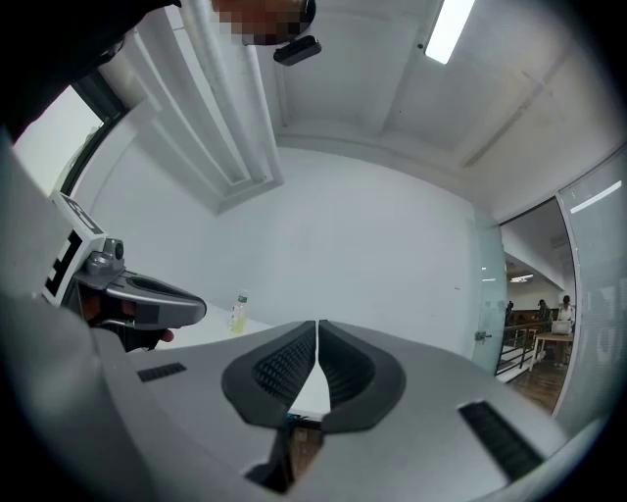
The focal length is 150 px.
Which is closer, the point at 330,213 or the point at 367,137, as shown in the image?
the point at 330,213

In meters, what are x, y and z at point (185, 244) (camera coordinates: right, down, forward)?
(-0.971, -0.043, 0.898)

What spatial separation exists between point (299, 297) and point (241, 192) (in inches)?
42.15

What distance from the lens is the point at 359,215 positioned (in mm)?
1183

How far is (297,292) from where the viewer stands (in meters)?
1.039

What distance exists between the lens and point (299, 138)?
5.296 feet

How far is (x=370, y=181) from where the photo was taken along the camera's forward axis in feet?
4.165

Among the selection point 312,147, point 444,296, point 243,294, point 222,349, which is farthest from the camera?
point 312,147

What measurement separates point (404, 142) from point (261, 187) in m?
1.950

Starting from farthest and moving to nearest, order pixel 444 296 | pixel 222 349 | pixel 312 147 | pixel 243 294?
pixel 312 147, pixel 444 296, pixel 243 294, pixel 222 349

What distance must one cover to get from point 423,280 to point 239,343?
1358mm

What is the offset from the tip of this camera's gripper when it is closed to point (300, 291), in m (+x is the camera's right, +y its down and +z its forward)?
(-0.107, 0.243, 0.935)

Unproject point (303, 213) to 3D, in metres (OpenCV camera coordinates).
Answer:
(-0.105, -0.303, 1.188)

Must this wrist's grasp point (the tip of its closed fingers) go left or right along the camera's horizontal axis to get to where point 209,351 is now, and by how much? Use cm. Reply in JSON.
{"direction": "left", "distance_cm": 4.1}

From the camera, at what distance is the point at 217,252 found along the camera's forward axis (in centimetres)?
111.4

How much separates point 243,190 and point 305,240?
0.777m

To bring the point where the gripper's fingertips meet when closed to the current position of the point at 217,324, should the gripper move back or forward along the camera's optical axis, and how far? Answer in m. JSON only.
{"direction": "forward", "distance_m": 0.507}

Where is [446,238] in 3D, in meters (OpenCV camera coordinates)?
(1.220, -0.110, 1.131)

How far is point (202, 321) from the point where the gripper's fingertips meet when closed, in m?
0.769

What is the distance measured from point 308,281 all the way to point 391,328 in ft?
2.363

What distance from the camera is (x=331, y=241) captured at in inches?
44.43

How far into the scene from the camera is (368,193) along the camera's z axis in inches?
48.68

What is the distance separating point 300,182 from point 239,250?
784 mm

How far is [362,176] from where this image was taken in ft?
4.209

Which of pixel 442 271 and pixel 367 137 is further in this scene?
pixel 367 137

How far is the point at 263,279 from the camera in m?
1.061
